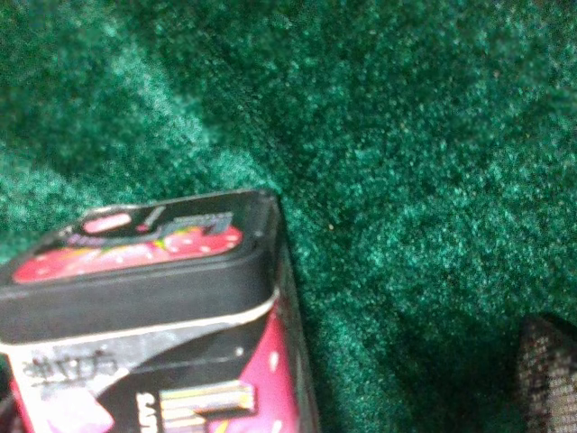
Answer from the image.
The lateral correction needed for the box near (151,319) is to the left.
The camera is separated from the box by 7.5 cm.
